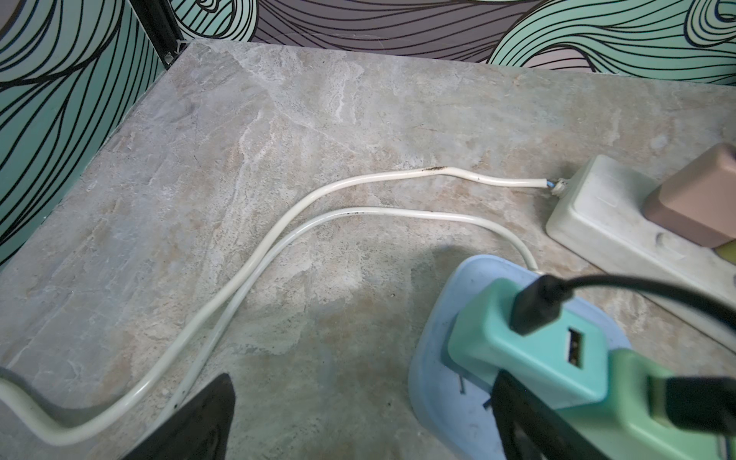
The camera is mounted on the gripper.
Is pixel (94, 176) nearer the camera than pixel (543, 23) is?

yes

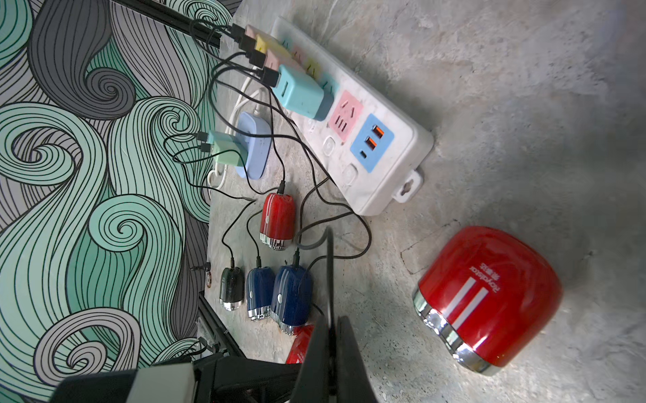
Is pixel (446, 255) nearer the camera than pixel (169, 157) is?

yes

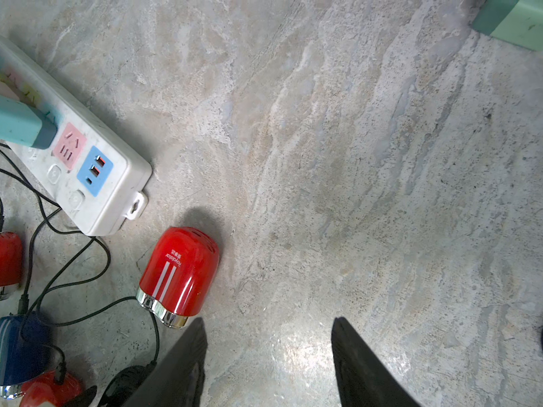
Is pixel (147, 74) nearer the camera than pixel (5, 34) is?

yes

